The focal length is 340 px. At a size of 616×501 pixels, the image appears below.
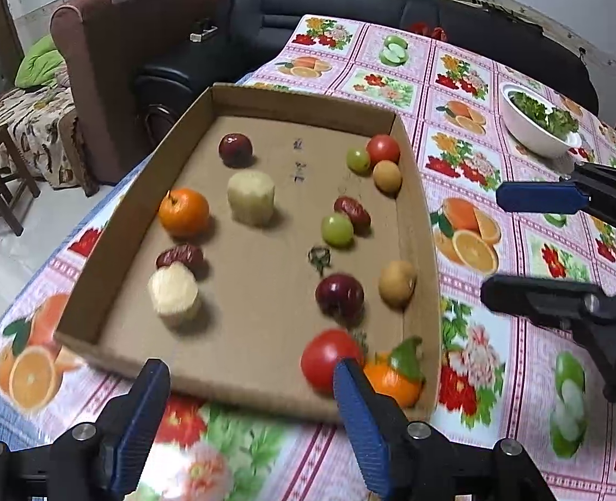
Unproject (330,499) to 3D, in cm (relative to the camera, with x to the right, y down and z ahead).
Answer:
(1.7, 12.4, 13.7)

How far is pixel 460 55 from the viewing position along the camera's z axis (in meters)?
0.485

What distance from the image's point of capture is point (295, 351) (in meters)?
0.188

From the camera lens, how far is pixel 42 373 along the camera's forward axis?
0.497 feet

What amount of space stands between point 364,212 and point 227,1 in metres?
1.657

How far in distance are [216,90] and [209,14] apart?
4.903 ft

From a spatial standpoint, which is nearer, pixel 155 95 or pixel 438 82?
pixel 438 82

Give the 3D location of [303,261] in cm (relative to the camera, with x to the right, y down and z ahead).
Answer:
(-0.3, 0.8, 22.9)

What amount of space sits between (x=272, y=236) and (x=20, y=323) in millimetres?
198

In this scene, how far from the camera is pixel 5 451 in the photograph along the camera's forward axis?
44 mm

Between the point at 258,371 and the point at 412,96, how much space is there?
42.8 centimetres

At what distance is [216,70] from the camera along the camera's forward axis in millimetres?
1183

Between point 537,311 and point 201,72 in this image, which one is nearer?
point 537,311

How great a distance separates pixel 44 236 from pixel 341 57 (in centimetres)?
147.3

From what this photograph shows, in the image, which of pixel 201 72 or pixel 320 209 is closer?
pixel 320 209

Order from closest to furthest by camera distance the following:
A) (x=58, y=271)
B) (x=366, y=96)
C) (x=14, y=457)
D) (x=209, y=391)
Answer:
(x=14, y=457)
(x=209, y=391)
(x=58, y=271)
(x=366, y=96)

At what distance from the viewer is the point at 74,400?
0.146 metres

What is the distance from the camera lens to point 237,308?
20.1 centimetres

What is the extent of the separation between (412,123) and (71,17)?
1158 mm

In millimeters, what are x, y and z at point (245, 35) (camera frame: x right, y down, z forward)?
(-244, -1012, 1319)

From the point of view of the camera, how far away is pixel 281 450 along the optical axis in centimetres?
15.3

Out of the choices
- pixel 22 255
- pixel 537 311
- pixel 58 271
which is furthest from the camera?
pixel 22 255

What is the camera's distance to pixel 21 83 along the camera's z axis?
1470mm
